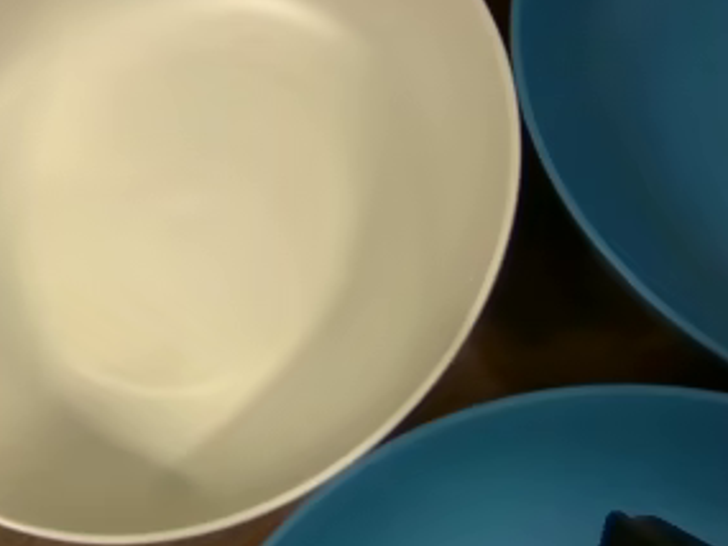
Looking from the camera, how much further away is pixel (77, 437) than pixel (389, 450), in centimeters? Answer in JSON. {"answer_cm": 5}
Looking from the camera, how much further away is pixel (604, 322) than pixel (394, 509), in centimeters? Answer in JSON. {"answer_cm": 4}
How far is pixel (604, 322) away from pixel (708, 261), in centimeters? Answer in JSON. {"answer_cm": 3}
